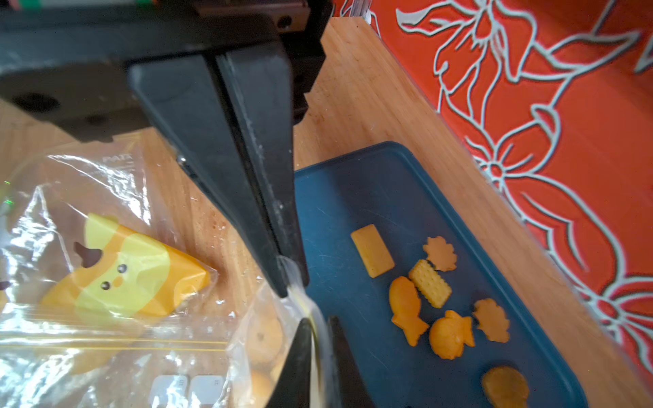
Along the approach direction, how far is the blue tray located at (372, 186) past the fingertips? 25.0cm
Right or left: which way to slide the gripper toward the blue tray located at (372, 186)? right
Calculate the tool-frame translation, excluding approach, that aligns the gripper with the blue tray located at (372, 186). 7.6cm to the right / 4.8cm down
